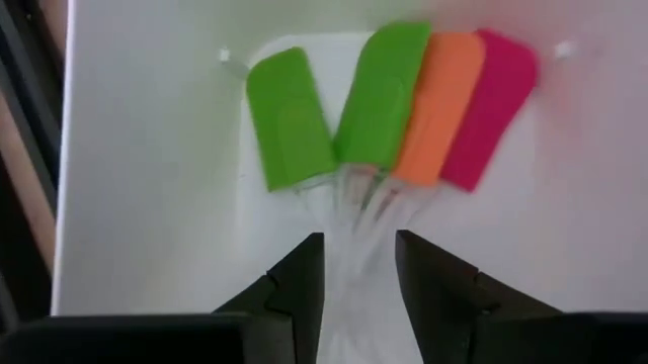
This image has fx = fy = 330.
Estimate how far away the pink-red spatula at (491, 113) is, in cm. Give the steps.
Real size ~ 6.0 cm
Opposite edges: (473, 189), (510, 40)
Size in the image = sqrt((510 - 473)**2 + (189 - 40)**2) = 154 px
Distance from the camera = focal length * real size / size in the image = 330 * 6.0 / 154 = 12.9 cm
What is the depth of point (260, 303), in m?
0.061
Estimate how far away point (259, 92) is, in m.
0.139
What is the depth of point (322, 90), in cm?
14.3
